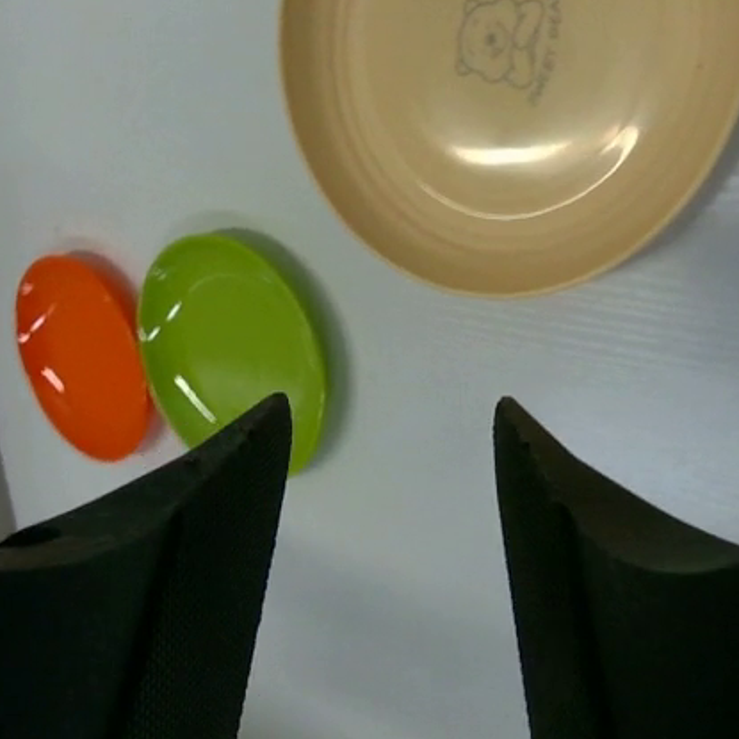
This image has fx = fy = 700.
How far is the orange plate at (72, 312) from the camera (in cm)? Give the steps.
Real size ≈ 14.7 cm
Opposite edges: (62, 255), (100, 458)
Size in pixels = √((100 - 62)² + (458 - 255)²) = 207 px
Depth = focal length × real size / size in pixels = 700 × 14.7 / 207 = 49.7 cm
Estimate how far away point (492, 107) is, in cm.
29.2
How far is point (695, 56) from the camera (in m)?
0.244
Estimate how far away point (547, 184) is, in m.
0.286
